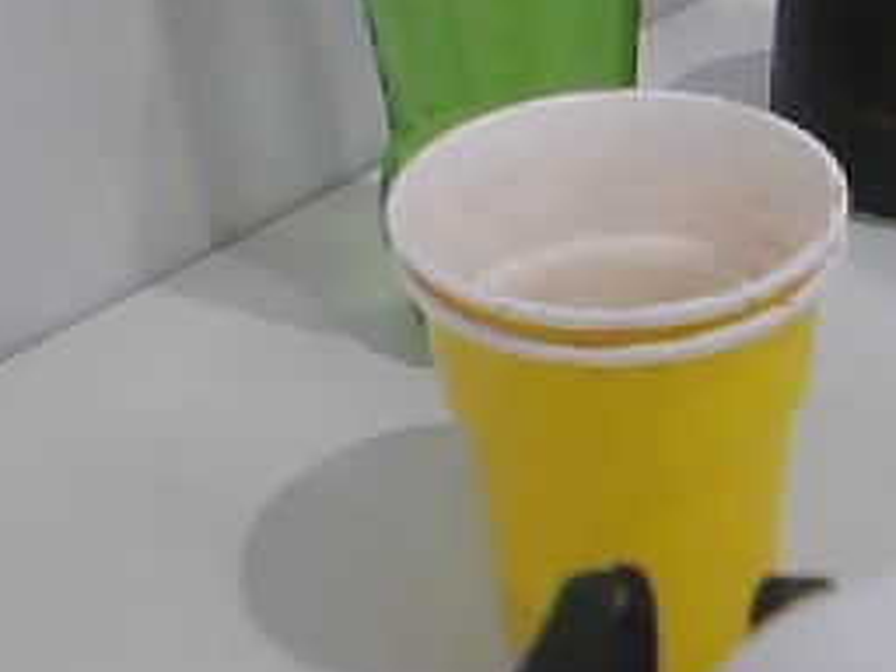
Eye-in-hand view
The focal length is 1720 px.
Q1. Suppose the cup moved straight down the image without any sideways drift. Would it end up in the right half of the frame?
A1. Yes.

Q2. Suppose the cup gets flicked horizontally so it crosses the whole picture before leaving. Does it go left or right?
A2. Left.

